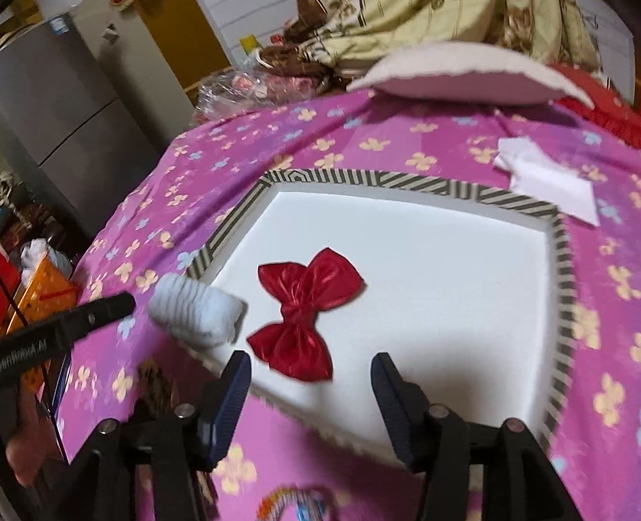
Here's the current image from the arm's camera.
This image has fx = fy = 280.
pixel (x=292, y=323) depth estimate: 8.0 inches.
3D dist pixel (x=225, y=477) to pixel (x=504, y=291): 10.4 inches.
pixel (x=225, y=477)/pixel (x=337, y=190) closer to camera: Pixel (x=225, y=477).
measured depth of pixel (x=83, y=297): 15.3 inches.
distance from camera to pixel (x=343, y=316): 8.4 inches.
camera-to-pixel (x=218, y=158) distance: 20.9 inches.
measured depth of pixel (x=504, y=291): 7.1 inches.
